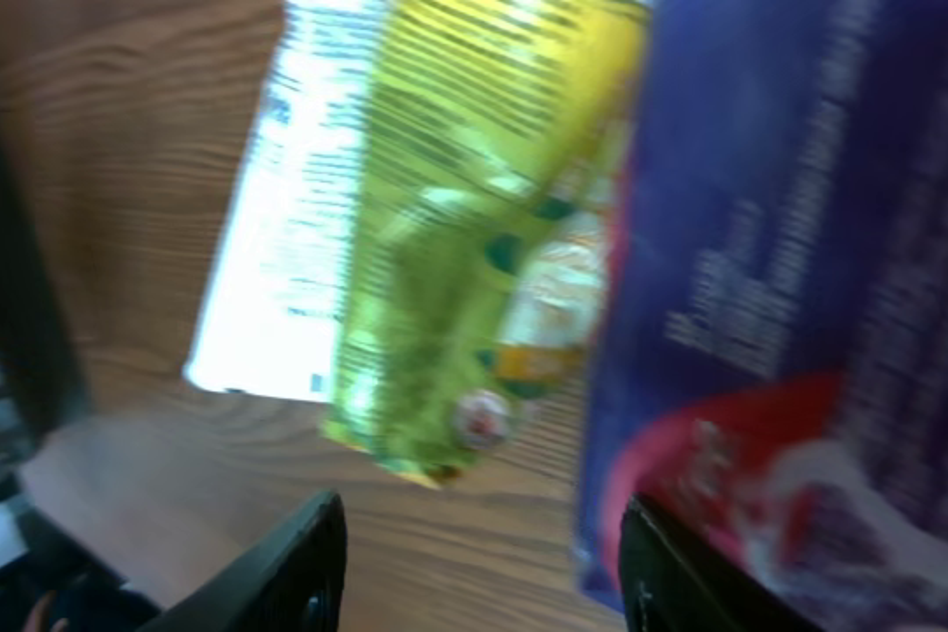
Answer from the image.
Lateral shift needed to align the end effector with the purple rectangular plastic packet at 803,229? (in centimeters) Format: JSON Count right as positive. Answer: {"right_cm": 3.8}
